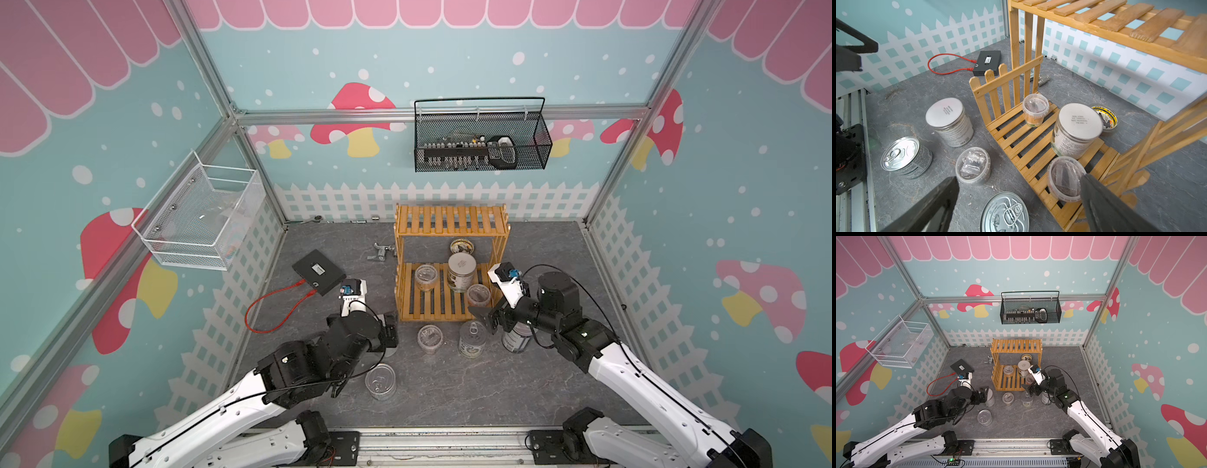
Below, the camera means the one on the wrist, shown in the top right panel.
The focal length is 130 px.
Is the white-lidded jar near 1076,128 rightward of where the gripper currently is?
yes
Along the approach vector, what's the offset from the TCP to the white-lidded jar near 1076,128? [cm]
14.9cm in the pointing direction.
